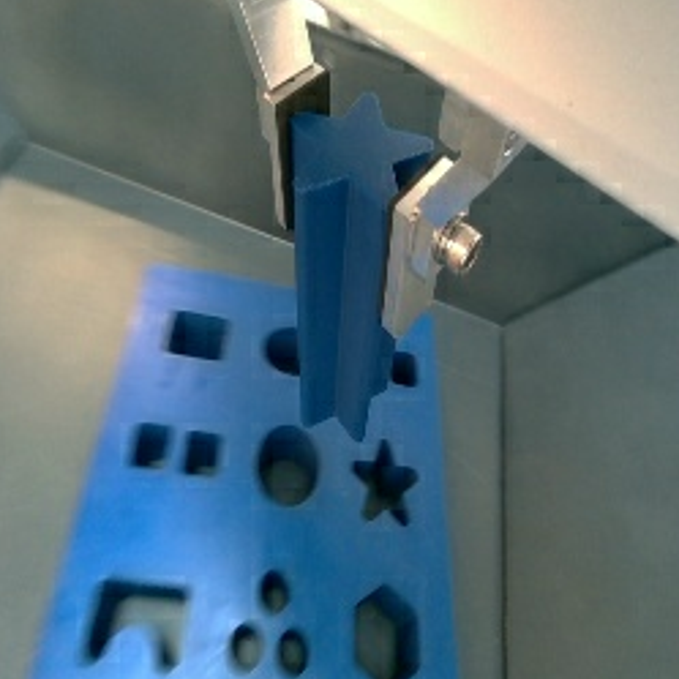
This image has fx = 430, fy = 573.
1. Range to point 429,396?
12.7 in
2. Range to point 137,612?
10.5 in
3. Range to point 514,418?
14.7 in
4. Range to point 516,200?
14.3 in
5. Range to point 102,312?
14.2 in
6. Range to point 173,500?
10.2 in
